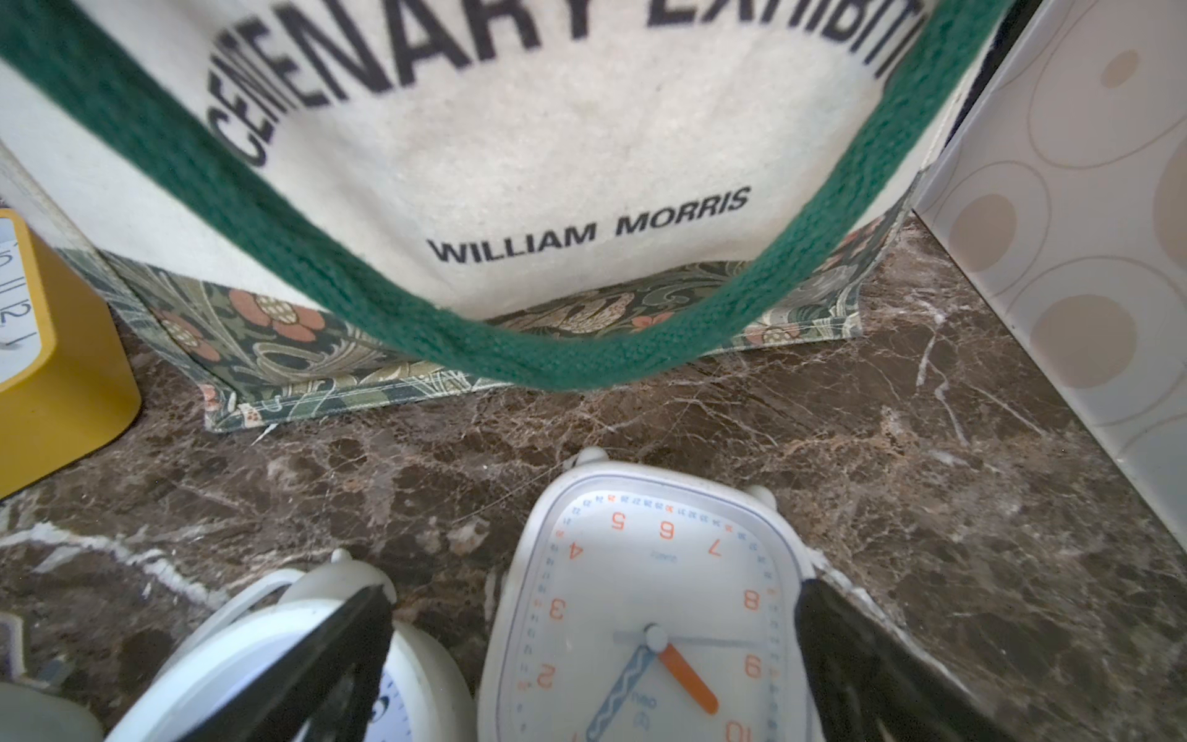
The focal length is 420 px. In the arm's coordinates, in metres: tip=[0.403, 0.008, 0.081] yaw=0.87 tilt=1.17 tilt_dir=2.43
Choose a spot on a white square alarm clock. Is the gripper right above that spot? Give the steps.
White square alarm clock: pixel (649, 597)
Going straight down, the gripper lands at: (590, 634)
Error right in the picture ≈ 0.018 m
Error up in the picture ≈ 0.008 m
Picture right, in the arm's axes = (cos(yaw), sin(yaw)) = (cos(0.87), sin(0.87)) = (0.645, 0.764)
Picture up, in the arm's axes = (-sin(yaw), cos(yaw)) = (-0.764, 0.645)
Move = error right × picture right + error up × picture up = 0.018 × (0.645, 0.764) + 0.008 × (-0.764, 0.645) = (0.005, 0.019) m
Goal = tip + move = (0.403, 0.008) + (0.005, 0.019) = (0.408, 0.027) m
Length of the move = √(0.005² + 0.019²) = 0.01965 m
Lined up (within 0.02 m)? 0.01965 < 0.02, so yes
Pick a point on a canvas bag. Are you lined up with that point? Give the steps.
Canvas bag: pixel (514, 160)
Going straight down, the gripper lands at: (590, 634)
Error right in the picture ≈ -0.022 m
Error up in the picture ≈ 0.077 m
Picture right, in the arm's axes = (cos(yaw), sin(yaw)) = (cos(0.87), sin(0.87)) = (0.645, 0.764)
Picture up, in the arm's axes = (-sin(yaw), cos(yaw)) = (-0.764, 0.645)
Move = error right × picture right + error up × picture up = -0.022 × (0.645, 0.764) + 0.077 × (-0.764, 0.645) = (-0.073, 0.033) m
Goal = tip + move = (0.403, 0.008) + (-0.073, 0.033) = (0.330, 0.041) m
Length of the move = √((-0.073)² + 0.033²) = 0.080 m
Lined up (within 0.02 m)? 0.080 ≥ 0.02, so no
